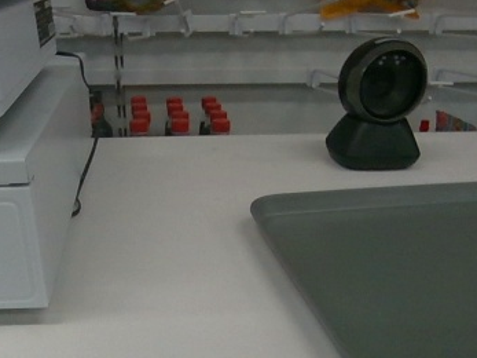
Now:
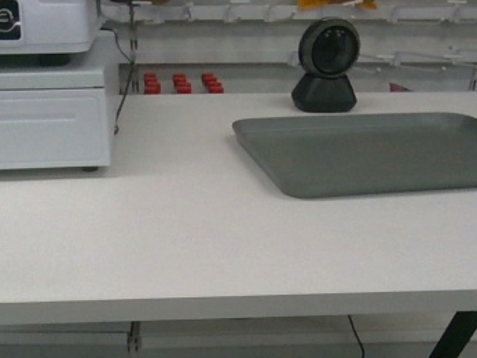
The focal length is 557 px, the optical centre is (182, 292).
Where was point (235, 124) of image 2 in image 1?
[255, 205]
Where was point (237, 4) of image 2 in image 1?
[248, 15]
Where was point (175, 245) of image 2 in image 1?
out of view
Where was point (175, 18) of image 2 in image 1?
[169, 30]
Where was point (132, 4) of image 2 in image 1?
[113, 15]
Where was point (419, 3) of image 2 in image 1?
[469, 11]
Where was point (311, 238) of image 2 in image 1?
out of view
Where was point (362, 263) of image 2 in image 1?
out of view
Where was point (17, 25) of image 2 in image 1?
out of view
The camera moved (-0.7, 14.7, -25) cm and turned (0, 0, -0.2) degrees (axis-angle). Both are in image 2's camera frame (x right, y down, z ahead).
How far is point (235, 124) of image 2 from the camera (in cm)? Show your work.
Match in image 1: (255, 205)
Lens distortion: small
With the camera's turn undone = (255, 205) rotated by (0, 0, 0.2) degrees = (255, 205)
Disparity in y = 205 - 124 = 81 px
Pixels from centre = 205 - 292 = -87 px
Depth = (focal length * move down - pixels from centre * move ahead) / disparity = (557 * 14.7 - (-87) * (-25)) / 81 = (8187.9 - 2175) / 81 = 6012.9 / 81 = 74.2 cm
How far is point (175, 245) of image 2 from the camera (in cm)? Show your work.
Match in image 1: out of view, so can't triangulate
Depth by eye ~ 47.3 cm
